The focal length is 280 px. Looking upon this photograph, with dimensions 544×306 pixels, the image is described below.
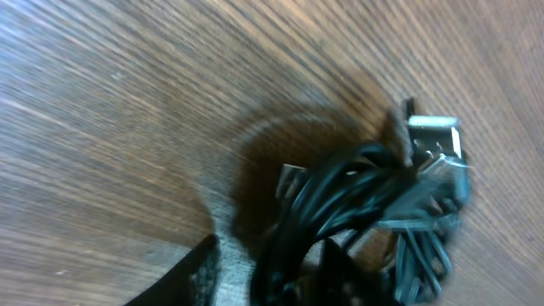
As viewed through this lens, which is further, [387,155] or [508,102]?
[508,102]

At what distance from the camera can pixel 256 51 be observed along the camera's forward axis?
7.9 cm

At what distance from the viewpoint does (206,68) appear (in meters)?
0.076

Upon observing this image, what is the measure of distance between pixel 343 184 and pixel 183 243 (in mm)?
57

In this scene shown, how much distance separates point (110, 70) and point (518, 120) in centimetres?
17.6

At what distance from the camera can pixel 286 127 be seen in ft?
0.299

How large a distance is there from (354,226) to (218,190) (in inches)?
1.82

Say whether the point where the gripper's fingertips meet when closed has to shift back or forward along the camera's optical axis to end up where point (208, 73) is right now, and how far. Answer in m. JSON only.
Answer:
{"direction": "back", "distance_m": 0.019}

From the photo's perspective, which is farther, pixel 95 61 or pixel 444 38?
pixel 444 38

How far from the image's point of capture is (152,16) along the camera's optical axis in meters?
0.067

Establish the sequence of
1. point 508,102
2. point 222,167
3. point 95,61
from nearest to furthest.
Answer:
1. point 95,61
2. point 222,167
3. point 508,102

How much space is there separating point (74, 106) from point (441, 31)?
0.392ft

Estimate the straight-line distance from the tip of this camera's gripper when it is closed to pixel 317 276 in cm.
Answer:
1.9

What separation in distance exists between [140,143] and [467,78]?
0.126m

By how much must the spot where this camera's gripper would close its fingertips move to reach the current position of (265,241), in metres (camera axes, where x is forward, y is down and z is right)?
(0.011, 0.000, -0.002)

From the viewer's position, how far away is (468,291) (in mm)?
188

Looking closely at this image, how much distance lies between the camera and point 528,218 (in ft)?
0.586

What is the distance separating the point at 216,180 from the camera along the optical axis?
0.089 meters

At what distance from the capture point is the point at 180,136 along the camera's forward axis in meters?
0.080

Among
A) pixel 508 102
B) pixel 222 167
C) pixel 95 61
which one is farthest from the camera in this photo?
pixel 508 102

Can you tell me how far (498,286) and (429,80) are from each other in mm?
193

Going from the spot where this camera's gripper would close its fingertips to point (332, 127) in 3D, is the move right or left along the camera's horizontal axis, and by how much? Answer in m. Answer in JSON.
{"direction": "right", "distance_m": 0.022}

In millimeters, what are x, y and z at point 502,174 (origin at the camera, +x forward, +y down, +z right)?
(149, 11, 126)

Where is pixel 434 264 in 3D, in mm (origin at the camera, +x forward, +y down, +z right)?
(103, 42, 61)

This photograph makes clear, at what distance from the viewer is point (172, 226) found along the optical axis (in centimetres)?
9.0

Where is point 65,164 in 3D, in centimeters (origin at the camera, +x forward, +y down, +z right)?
(7.2, 0.3, -5.5)
